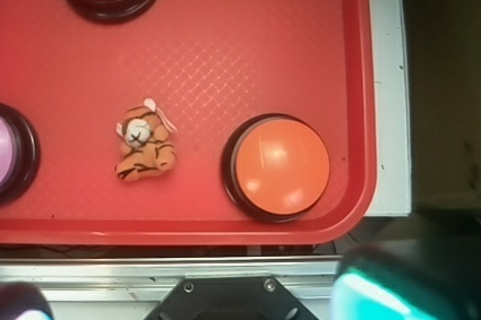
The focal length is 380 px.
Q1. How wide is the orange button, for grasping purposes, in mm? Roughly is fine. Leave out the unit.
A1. 71

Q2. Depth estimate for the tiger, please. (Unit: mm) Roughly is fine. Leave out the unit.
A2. 283

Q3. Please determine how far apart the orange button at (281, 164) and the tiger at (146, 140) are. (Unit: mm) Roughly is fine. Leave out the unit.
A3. 102

